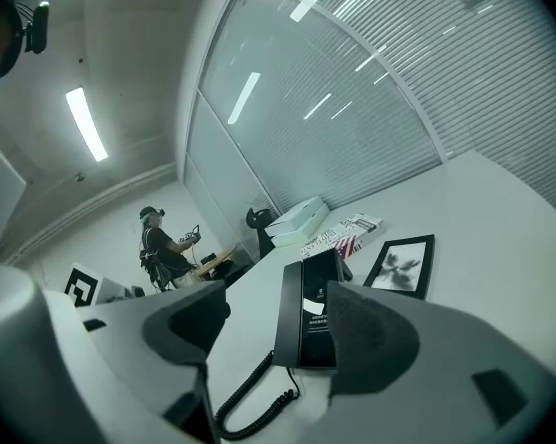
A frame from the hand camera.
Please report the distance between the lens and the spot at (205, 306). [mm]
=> About 68 mm.
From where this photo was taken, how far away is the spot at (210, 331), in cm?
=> I'd say 7.0 cm.
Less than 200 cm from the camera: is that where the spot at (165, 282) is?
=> Yep
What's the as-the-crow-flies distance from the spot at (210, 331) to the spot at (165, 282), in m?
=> ~1.466 m
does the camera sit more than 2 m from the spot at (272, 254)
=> Nope
